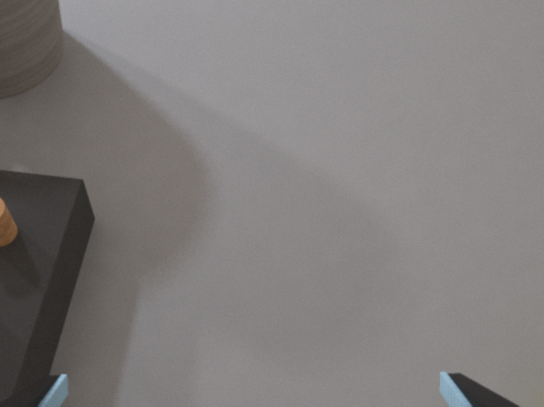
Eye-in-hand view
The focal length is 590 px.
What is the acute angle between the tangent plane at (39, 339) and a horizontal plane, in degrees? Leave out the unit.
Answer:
90
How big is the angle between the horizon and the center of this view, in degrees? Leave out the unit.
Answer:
58
